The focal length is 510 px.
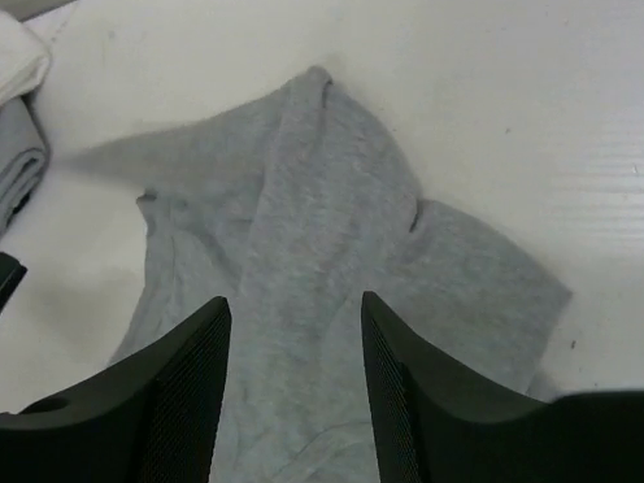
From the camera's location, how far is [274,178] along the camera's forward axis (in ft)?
1.13

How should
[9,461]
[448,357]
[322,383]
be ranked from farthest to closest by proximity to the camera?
[322,383] → [448,357] → [9,461]

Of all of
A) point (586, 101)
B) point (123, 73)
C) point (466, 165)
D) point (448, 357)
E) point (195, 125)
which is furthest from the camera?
point (123, 73)

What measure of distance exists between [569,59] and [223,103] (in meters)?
0.23

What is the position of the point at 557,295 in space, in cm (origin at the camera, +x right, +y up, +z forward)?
(11.4, -2.6, 24.8)

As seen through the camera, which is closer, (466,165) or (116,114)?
(466,165)

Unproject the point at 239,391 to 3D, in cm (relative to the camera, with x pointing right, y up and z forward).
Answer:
(-5.8, -10.5, 35.6)

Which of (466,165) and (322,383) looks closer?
(466,165)

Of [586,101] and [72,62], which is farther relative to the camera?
[72,62]

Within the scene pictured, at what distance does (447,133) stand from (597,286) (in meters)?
0.11

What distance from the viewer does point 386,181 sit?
0.30 metres

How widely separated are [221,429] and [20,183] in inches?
13.00

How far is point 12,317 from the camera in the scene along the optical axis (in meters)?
0.55

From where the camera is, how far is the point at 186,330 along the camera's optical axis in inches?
4.52

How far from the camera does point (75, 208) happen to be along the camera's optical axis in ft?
1.57

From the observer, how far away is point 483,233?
0.27 meters

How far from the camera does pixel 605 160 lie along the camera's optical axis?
0.24m

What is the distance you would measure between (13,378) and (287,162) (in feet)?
1.41

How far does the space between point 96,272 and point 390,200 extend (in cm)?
29.7

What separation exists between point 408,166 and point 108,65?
0.31 m

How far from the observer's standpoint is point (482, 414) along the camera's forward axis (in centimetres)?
6.5

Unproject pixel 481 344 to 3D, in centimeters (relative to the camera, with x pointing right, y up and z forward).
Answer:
(8.3, -5.4, 26.8)

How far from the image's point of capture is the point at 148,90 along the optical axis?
1.372ft
